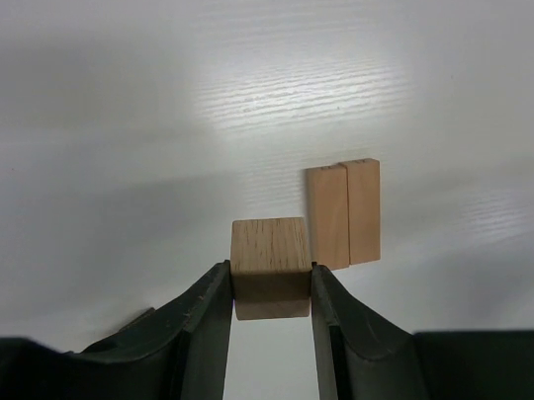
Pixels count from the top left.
Q: Switching sharp focus from the tan block at pixel (327, 199) to the tan cube at pixel (270, 260), should the focus distance move nearer or farther?
A: nearer
Q: Should the photographer's focus distance for the tan cube at pixel (270, 260) be set nearer or farther compared with that for the tan block at pixel (327, 199)?
A: nearer
